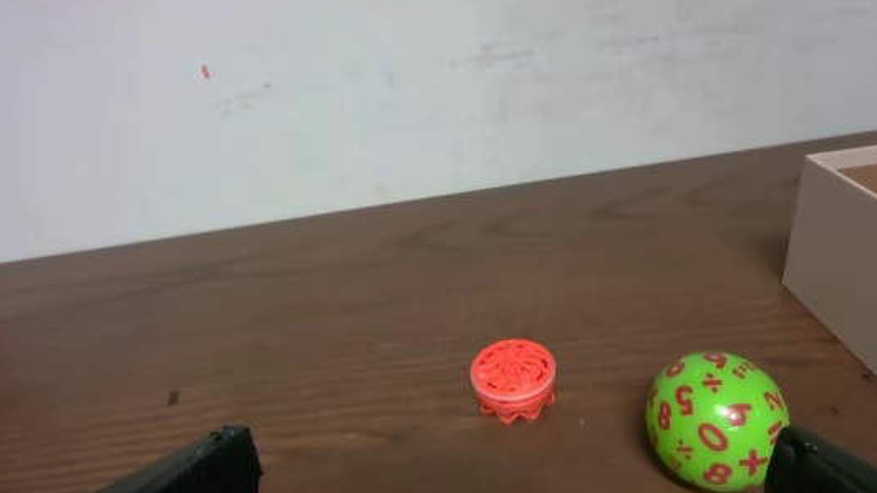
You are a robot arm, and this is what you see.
I want to know the distance between the gripper fingertips and the ball.
about 17.1 cm
What's the sideways correction so the jaws line up with the orange disc?
right: 0.5 cm
Would a 40 cm advance of the TCP along its approach vector fall short of the orange disc? (Y/N)
N
